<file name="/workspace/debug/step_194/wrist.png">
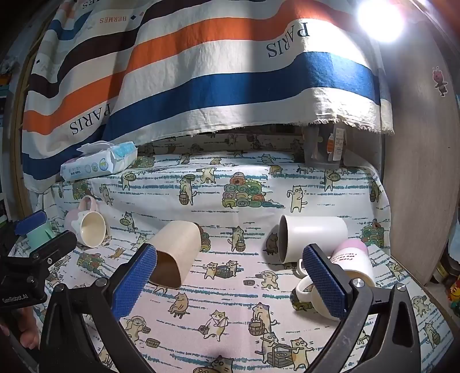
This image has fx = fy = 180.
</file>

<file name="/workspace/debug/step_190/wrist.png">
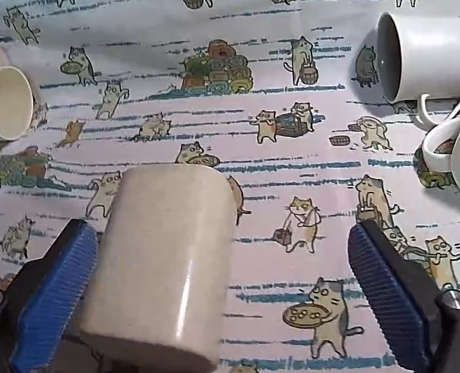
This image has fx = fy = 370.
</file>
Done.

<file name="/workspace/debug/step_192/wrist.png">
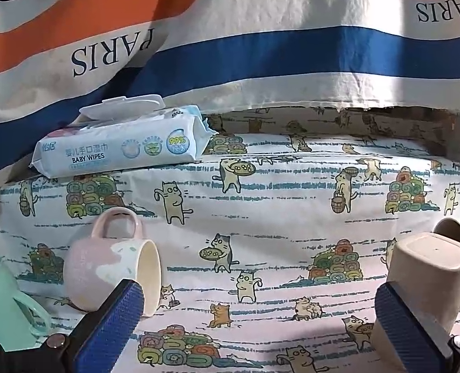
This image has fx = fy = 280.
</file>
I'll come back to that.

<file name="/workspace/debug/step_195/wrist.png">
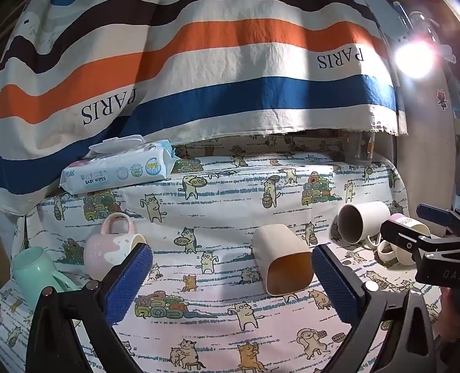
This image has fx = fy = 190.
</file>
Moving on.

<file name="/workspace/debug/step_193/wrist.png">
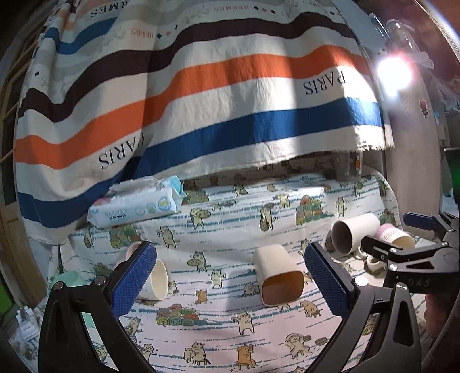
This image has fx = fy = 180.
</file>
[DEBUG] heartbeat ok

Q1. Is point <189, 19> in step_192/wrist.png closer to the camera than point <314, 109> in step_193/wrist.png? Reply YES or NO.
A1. YES

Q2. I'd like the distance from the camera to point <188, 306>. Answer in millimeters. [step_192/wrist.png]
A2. 283 millimeters

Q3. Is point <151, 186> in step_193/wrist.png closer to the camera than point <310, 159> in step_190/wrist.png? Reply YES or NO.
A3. NO

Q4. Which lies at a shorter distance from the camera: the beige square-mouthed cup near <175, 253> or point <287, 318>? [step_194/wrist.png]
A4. Point <287, 318>

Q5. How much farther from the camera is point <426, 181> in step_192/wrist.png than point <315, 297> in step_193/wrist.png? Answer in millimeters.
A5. 82 millimeters

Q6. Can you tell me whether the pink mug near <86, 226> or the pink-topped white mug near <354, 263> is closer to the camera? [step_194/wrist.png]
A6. The pink-topped white mug

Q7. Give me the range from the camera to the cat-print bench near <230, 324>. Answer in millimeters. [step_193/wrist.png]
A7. 210 millimeters

